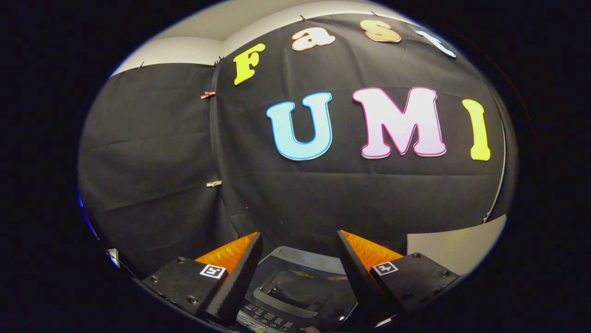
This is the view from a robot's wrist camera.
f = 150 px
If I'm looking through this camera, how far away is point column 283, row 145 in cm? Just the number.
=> 70.6
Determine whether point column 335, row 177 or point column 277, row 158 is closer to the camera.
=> point column 335, row 177
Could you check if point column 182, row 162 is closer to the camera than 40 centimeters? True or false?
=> False
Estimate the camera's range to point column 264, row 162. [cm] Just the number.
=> 79.0
